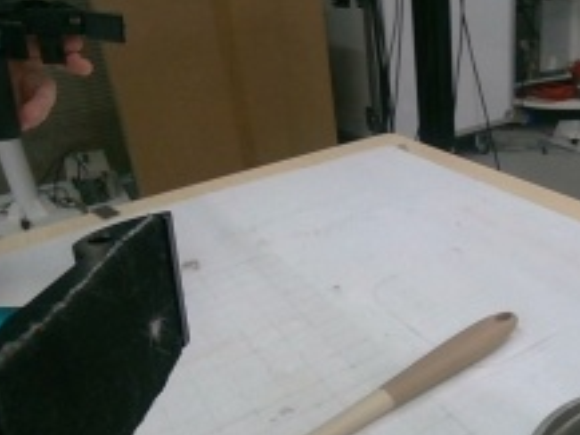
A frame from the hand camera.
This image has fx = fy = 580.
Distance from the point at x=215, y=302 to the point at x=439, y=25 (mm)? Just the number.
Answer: 1255
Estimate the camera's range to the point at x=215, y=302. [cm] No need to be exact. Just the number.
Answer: 51
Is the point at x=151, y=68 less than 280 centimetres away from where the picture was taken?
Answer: Yes
